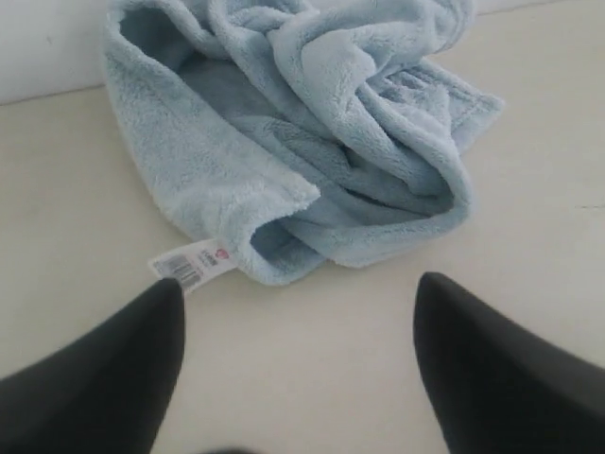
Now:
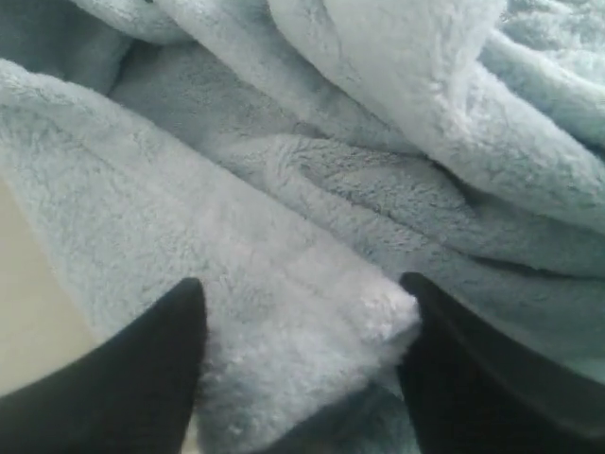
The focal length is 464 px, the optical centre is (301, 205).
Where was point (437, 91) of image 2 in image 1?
[335, 100]
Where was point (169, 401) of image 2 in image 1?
on the gripper
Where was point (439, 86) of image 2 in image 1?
[336, 99]
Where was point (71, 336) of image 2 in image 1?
[139, 196]
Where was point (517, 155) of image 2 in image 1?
[360, 132]
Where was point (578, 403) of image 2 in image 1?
on the gripper
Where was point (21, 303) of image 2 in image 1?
[110, 177]
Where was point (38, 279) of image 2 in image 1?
[121, 167]
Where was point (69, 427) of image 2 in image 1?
on the gripper
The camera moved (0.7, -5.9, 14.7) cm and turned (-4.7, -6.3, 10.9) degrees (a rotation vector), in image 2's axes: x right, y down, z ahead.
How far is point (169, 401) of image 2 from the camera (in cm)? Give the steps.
In image 1: it moves with the camera, so can't triangulate
Depth ≈ 7.1 cm
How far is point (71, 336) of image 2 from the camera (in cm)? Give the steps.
In image 1: (139, 196)
Lens distortion: small
Without the rotation = (139, 196) rotated by (4.7, 6.3, -10.9) degrees = (191, 184)
Disparity in y = 184 − 336 = -152 px
Pixels from centre = 184 − 205 = -21 px
Depth = (focal length × move down − pixels from centre × move ahead) / disparity = (464 × (-5.9) − (-21) × 14.7) / (-152) = (-2737.6 − (-308.7)) / (-152) = -2428.9 / (-152) = 16.0 cm
